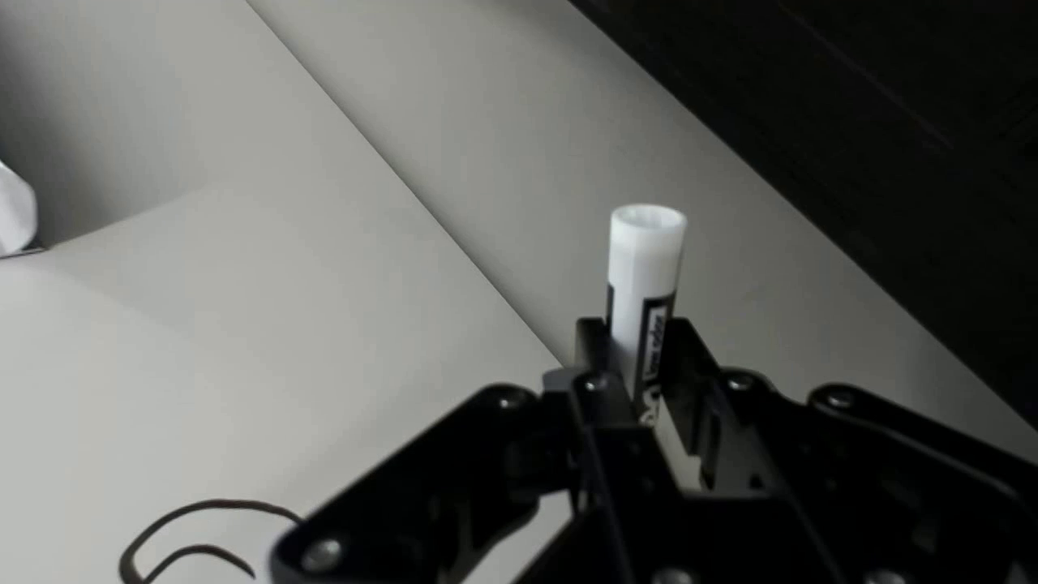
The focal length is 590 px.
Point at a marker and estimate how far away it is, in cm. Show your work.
Position in the image: (646, 225)
Opposite edges: (607, 307), (669, 317)
Size in the image = sqrt((669 - 607)^2 + (317 - 307)^2) = 63 px
True size ≈ 1.6 cm
Depth = focal length * true size / size in the image = 590 * 1.6 / 63 = 15.0 cm
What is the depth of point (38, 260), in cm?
31.4
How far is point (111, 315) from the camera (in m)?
0.31
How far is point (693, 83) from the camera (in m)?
1.19
